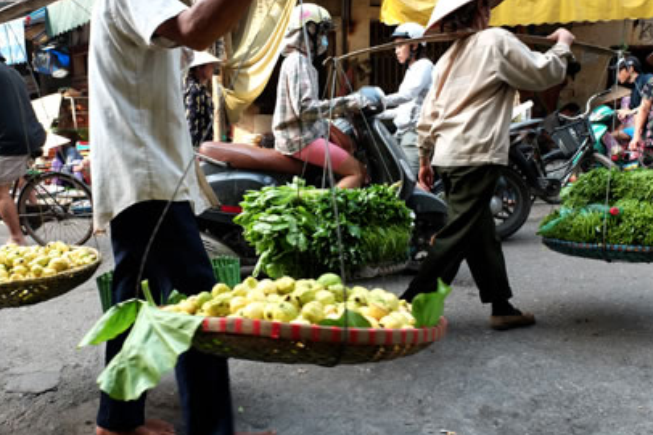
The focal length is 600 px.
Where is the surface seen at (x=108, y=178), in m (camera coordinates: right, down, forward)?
(-0.73, -0.13, 1.96)

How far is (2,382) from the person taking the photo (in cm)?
283

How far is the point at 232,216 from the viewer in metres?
4.05

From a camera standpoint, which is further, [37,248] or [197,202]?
[37,248]

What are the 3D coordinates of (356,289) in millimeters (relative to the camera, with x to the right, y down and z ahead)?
(97, 240, 2071)

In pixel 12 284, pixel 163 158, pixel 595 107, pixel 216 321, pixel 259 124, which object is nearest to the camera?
pixel 216 321

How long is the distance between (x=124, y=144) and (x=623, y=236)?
252 centimetres

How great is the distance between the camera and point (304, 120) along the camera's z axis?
3.85 m

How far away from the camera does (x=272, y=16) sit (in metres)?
7.78

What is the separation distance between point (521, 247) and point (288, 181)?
242cm

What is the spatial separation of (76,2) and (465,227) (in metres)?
8.65

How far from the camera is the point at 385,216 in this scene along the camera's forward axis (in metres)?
3.35

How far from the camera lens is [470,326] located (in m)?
3.54

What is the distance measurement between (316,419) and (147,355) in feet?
3.81

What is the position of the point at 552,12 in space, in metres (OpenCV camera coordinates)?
(2.96, -2.71, 8.04)

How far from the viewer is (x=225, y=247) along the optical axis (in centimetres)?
408

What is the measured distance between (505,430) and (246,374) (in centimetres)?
118

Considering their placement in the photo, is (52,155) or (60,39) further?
(60,39)

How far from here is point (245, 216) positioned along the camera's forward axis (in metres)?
3.30

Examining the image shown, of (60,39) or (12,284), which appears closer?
(12,284)

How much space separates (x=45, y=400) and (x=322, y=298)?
1.57m

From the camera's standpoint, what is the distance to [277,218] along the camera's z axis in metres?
3.07

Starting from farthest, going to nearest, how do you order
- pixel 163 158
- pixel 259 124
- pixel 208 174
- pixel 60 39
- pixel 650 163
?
pixel 60 39 → pixel 259 124 → pixel 650 163 → pixel 208 174 → pixel 163 158
